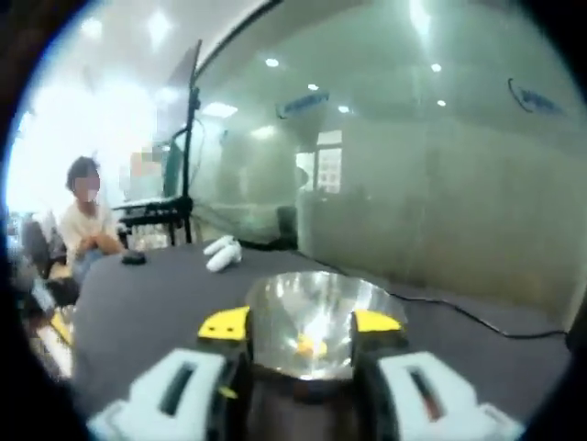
> What distance is there between the surface at 418,245 and the surface at 385,262 (cm)?
11.1 centimetres
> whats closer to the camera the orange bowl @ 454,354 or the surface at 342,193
no orange bowl in view
> How far is the surface at 172,299 located from the bowl @ 312,308 (cm)?
28.8 centimetres
> How far back from the lens is the surface at 173,109 (cm)?
56.6 centimetres
